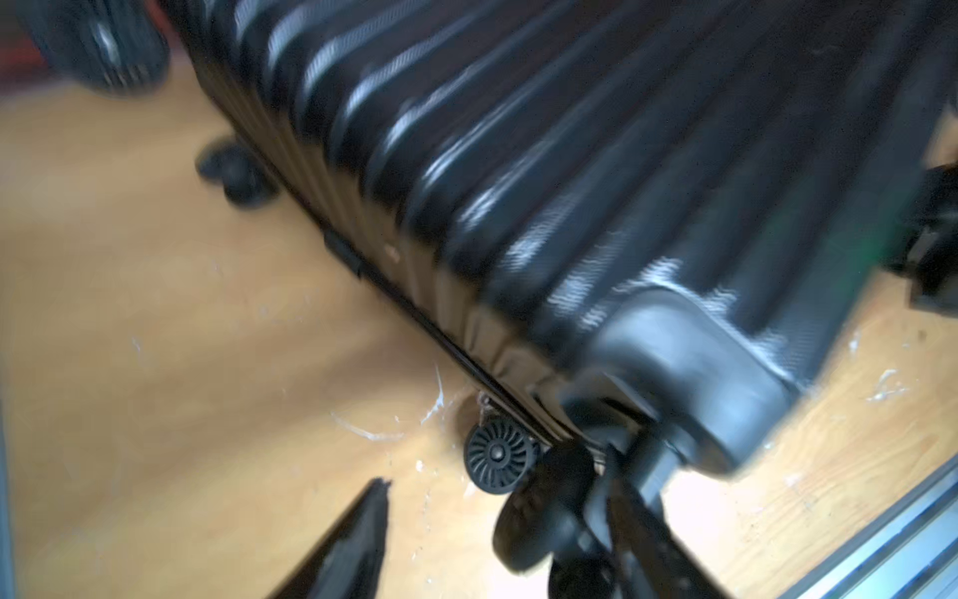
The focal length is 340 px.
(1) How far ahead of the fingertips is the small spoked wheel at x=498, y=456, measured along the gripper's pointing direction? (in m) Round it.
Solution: 0.13 metres
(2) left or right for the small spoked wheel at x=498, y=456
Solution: right
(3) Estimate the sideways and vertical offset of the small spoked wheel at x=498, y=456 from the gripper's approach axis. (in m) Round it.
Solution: 0.01 metres to the right, then 0.14 metres down
